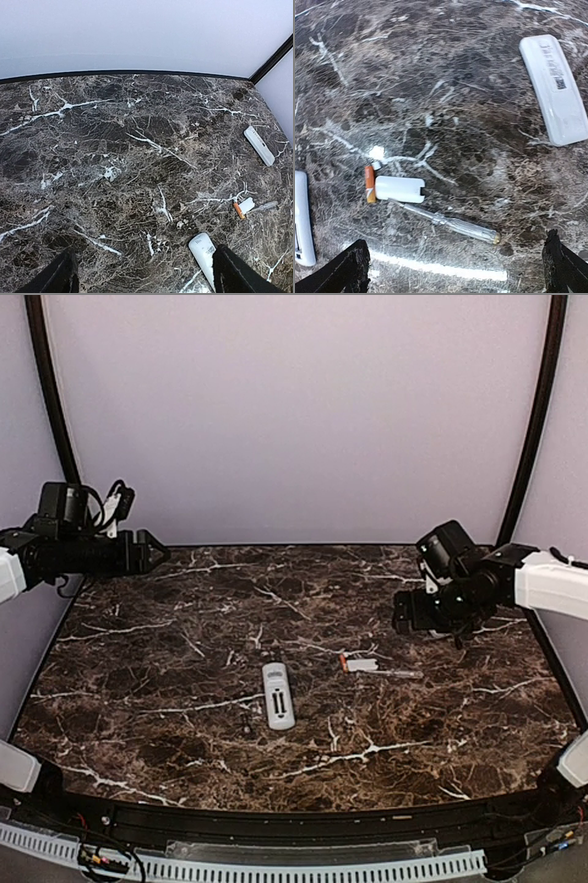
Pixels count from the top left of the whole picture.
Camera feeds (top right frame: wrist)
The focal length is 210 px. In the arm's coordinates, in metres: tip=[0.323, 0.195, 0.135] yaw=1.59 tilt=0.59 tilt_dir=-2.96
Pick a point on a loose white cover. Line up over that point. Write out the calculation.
Loose white cover: pixel (400, 190)
Where the gripper would land: (468, 211)
Offset right in the picture ~ -0.076 m
Offset up in the picture ~ 0.021 m
Picture right, in the arm's axes = (cos(yaw), sin(yaw)) = (cos(1.59), sin(1.59)) = (-0.019, 1.000)
Picture up, in the arm's axes = (-sin(yaw), cos(yaw)) = (-1.000, -0.019)
Move = offset right * picture right + offset up * picture up = -0.076 * (-0.019, 1.000) + 0.021 * (-1.000, -0.019) = (-0.020, -0.076) m
New position = tip + move = (0.323, 0.195) + (-0.020, -0.076) = (0.303, 0.119) m
Distance to move = sqrt((-0.020)**2 + (-0.076)**2) = 0.079 m
Lined up already (within 0.02 m)? 0.079 >= 0.02, so no
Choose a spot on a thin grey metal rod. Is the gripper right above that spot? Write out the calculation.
Thin grey metal rod: pixel (449, 223)
Where the gripper would land: (468, 211)
Offset right in the picture ~ -0.021 m
Offset up in the picture ~ -0.015 m
Picture right, in the arm's axes = (cos(yaw), sin(yaw)) = (cos(1.59), sin(1.59)) = (-0.019, 1.000)
Picture up, in the arm's axes = (-sin(yaw), cos(yaw)) = (-1.000, -0.019)
Move = offset right * picture right + offset up * picture up = -0.021 * (-0.019, 1.000) + (-0.015) * (-1.000, -0.019) = (0.015, -0.021) m
New position = tip + move = (0.323, 0.195) + (0.015, -0.021) = (0.338, 0.174) m
Distance to move = sqrt(0.015**2 + (-0.021)**2) = 0.026 m
Lined up (within 0.02 m)? 0.026 >= 0.02, so no
